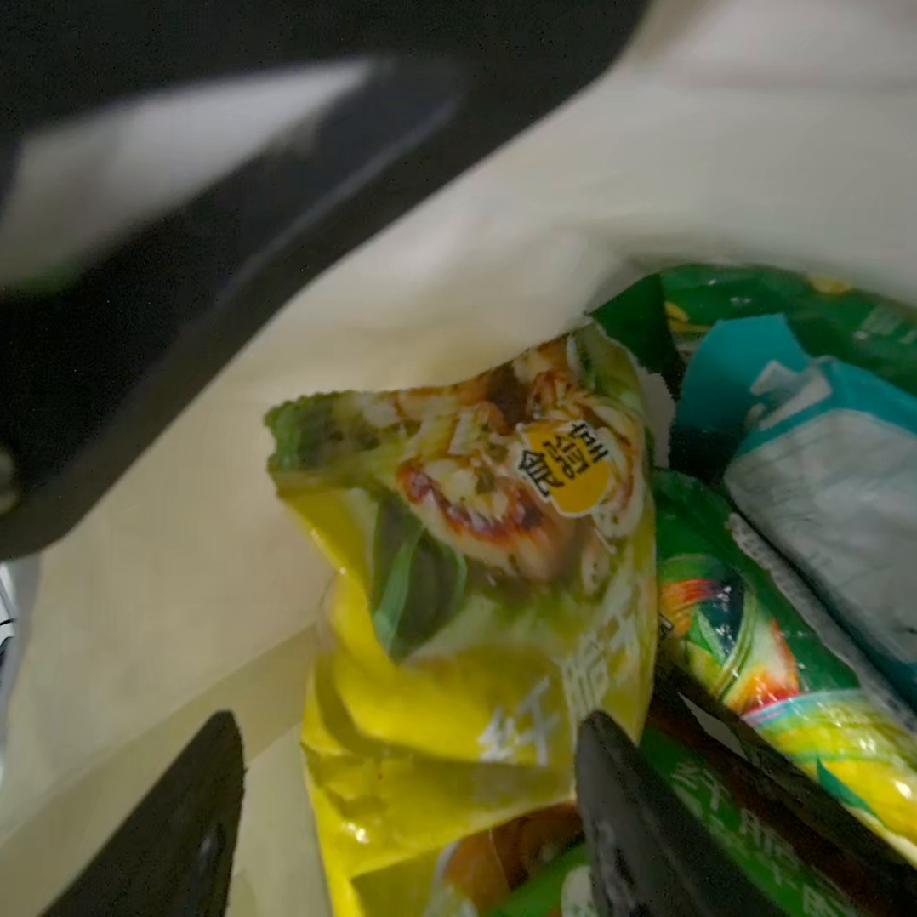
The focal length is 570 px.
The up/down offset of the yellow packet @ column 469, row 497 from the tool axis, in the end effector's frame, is 1.0 in up.
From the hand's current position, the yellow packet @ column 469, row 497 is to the right.
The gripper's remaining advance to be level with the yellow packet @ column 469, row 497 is 1.2 in.
